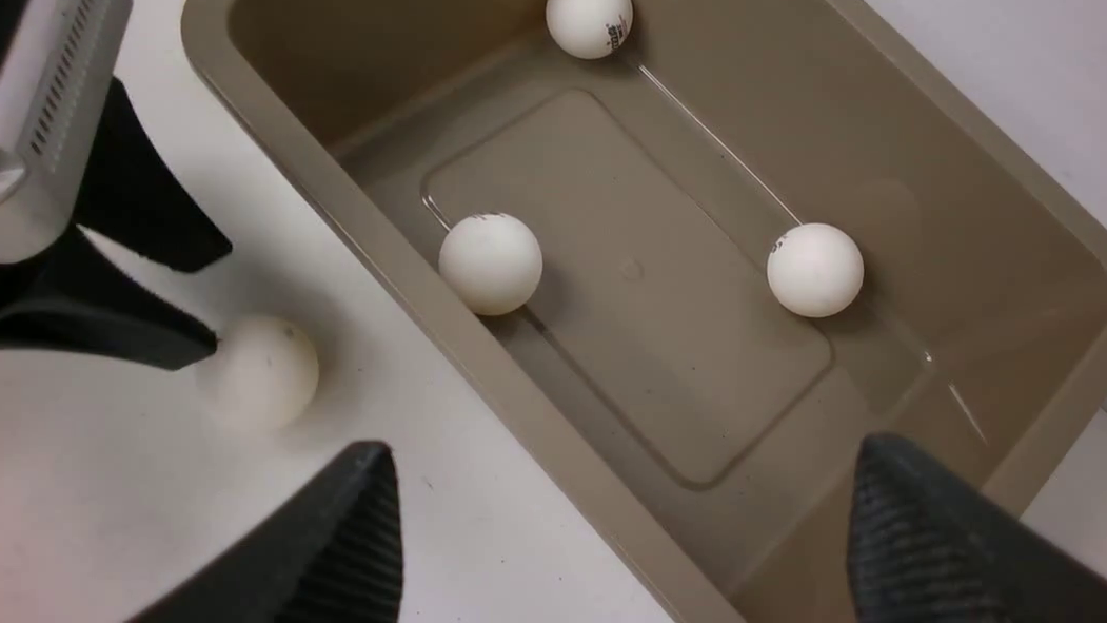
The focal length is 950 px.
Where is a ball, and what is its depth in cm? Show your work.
Pixel: (813, 271)
Edges: (767, 270), (863, 270)
Size in the image = 863 − 767 = 96 px
Real size ≈ 3.9 cm
Depth = focal length × real size / size in the image = 950 × 3.9 / 96 = 38.6 cm
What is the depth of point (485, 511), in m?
0.349
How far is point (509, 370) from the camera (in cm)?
27.7
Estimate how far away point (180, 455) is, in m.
0.332
